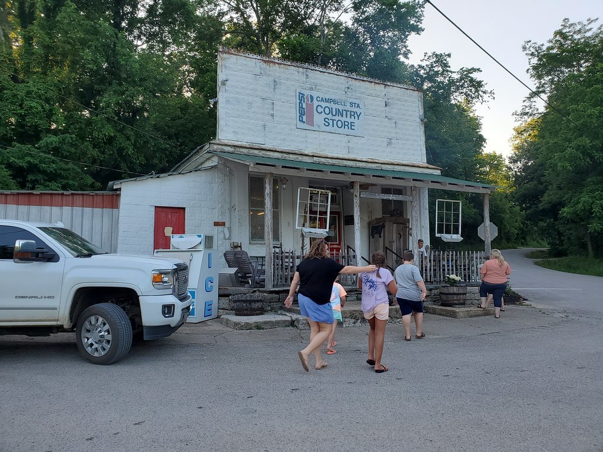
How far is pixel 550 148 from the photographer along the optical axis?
26.2 metres

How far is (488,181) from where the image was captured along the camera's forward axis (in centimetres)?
3928

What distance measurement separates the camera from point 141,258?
6.40 metres

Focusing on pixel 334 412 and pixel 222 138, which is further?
pixel 222 138

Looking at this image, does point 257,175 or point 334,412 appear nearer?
point 334,412

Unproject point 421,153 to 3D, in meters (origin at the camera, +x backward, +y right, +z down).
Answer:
(-16.03, 4.44, -2.68)

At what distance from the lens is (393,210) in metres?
15.2

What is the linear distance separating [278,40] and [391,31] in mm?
7061

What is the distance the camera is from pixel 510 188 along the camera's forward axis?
4819 centimetres

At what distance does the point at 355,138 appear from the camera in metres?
14.9

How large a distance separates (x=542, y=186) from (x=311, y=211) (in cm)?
3241

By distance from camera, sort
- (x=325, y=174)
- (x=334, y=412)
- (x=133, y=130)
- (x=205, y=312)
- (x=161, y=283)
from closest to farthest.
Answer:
(x=334, y=412)
(x=161, y=283)
(x=205, y=312)
(x=325, y=174)
(x=133, y=130)

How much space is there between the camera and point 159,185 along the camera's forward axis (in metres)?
11.9

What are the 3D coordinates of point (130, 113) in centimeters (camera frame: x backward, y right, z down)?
(-1847, -727, -479)

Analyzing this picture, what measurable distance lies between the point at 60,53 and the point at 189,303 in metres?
15.8

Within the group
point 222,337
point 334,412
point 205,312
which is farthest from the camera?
point 205,312

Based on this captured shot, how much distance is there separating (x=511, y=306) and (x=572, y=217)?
17109 millimetres

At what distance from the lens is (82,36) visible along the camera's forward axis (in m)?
17.0

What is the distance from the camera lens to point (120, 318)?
585 cm

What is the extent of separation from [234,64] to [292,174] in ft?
15.4

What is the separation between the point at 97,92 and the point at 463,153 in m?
20.3

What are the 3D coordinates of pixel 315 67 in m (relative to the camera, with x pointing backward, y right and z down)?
(-14.52, 0.46, -5.28)

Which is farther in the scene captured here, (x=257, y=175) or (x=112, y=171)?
(x=112, y=171)
